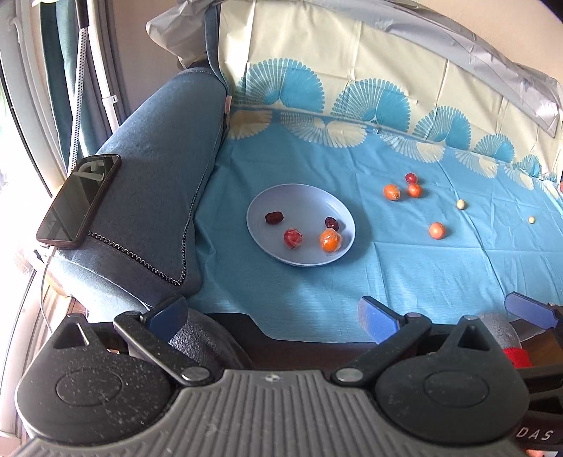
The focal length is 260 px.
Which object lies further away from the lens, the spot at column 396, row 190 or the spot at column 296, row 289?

the spot at column 396, row 190

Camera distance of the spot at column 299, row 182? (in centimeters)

57.5 centimeters

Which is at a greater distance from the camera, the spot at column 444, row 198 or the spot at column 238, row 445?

the spot at column 444, row 198

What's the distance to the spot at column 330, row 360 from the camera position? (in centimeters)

34.1 centimeters

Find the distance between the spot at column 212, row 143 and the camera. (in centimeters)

57.3 centimeters

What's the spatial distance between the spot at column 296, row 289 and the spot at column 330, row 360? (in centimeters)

12.4 centimeters

